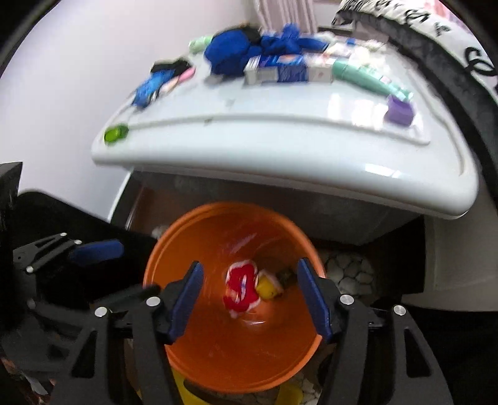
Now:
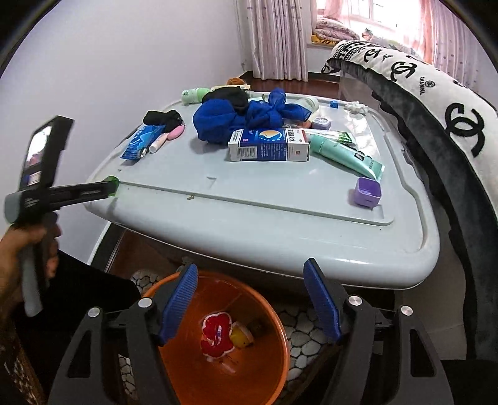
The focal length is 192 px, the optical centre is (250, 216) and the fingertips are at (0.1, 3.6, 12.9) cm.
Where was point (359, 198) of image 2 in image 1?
[393, 113]
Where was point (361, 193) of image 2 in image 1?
[394, 108]
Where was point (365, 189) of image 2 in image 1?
[398, 105]
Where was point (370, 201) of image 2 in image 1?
[405, 115]
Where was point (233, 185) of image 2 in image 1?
[254, 104]
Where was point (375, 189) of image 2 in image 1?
[408, 106]
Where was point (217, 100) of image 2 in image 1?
[229, 33]
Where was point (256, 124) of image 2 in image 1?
[273, 51]
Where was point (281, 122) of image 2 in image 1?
[299, 50]
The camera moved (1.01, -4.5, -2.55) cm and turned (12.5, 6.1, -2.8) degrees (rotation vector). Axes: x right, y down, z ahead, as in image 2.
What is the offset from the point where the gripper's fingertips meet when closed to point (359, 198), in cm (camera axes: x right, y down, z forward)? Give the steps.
In image 1: (393, 113)
Lens distortion: too large to triangulate
Depth by eye: about 20.0 cm
Right of the camera: about 12.8 cm
Down from the camera: about -2.1 cm
From the fingertips = (right, down, depth) - fingertips = (12.8, -2.1, 20.0) - (0.1, 3.6, 12.9) = (12.7, -5.7, 7.1) cm
If I closed now, would that point be between the fingertips? no
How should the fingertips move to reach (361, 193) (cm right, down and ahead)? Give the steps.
In image 1: (394, 108)
Lens distortion: too large to triangulate
Depth by eye: about 19.3 cm
Right of the camera: about 12.7 cm
Down from the camera: about -2.6 cm
From the fingertips = (right, down, depth) - fingertips = (12.7, -2.6, 19.3) - (0.1, 3.6, 12.9) = (12.6, -6.2, 6.4) cm
If I closed now, would that point be between the fingertips? no
